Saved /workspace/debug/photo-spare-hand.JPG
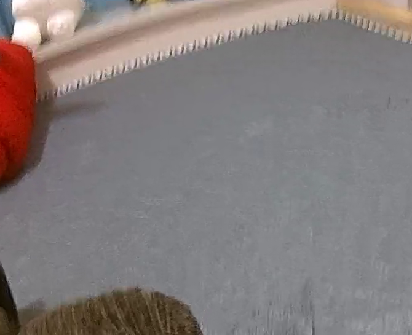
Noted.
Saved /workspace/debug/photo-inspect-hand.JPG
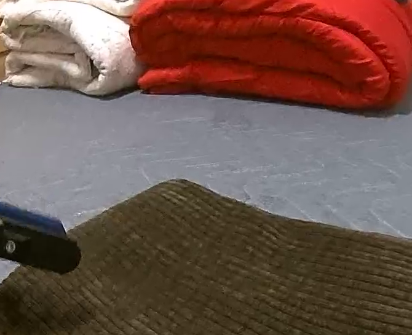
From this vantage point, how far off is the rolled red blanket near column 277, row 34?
Approximately 803 mm.

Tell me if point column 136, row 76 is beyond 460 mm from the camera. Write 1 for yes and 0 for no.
1

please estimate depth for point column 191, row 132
Roughly 774 mm from the viewpoint.

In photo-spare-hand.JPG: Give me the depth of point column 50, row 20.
The depth is 1230 mm.

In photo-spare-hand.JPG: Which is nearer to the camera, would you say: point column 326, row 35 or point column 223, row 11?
The nearer one is point column 326, row 35.

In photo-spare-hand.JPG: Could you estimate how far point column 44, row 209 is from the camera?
Approximately 636 mm.

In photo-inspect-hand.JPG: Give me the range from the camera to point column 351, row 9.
The camera is 753 mm from point column 351, row 9.

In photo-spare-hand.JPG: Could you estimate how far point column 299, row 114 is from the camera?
Around 668 mm.

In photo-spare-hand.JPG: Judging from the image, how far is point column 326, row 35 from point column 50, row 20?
They're about 752 mm apart.

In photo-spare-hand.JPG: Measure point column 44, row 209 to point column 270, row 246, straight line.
~366 mm

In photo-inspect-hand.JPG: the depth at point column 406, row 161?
599 mm or so.

